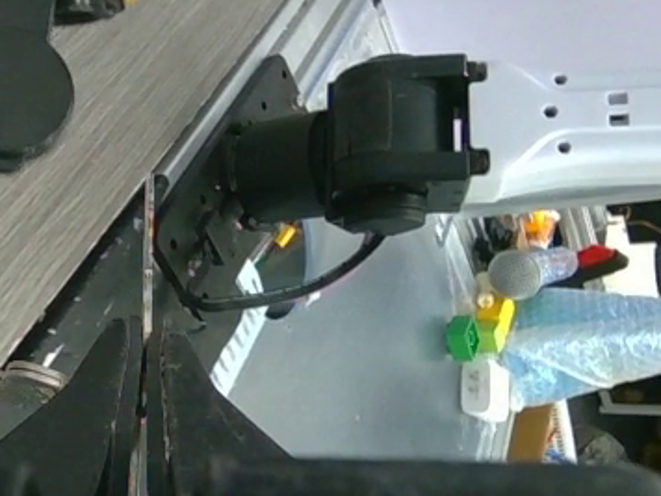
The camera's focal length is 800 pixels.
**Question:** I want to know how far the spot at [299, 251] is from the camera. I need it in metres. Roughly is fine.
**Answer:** Estimated at 0.57 m.

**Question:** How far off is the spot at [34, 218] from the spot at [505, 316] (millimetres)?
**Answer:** It comes to 637 mm.

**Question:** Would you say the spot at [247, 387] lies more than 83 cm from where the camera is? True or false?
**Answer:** False

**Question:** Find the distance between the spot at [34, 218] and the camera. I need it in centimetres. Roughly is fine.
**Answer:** 35 cm from the camera.

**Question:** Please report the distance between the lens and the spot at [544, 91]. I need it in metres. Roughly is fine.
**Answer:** The camera is 0.42 m from the spot at [544, 91].

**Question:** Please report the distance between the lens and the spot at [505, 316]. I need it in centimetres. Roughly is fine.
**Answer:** Close to 90 cm.

